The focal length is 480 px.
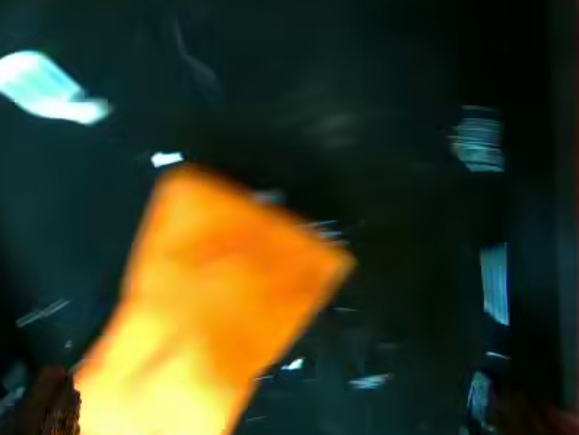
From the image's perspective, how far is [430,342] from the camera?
175 millimetres

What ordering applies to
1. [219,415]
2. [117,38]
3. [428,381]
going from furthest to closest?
[428,381]
[219,415]
[117,38]

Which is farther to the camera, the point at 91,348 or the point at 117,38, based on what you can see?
the point at 91,348

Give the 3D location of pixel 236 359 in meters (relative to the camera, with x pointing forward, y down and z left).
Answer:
(0.155, 0.047, 0.017)

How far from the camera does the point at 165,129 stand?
0.145 m

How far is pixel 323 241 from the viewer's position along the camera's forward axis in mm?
155

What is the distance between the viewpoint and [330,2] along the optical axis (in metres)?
0.135

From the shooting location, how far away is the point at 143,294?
14.8cm

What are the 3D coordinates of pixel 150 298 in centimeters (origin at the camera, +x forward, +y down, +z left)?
(14.8, 2.6, 4.4)

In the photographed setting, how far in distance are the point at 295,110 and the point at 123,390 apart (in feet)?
0.354

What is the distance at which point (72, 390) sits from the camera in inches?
3.62

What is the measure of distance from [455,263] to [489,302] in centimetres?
2.1

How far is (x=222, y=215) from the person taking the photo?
0.144 m

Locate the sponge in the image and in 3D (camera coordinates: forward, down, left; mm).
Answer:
(206, 320), at (150, 33, 27)

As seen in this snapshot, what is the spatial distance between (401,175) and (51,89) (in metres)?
0.111

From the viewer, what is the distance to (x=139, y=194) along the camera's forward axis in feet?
0.497

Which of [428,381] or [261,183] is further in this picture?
[428,381]

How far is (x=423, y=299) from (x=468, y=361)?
0.033m
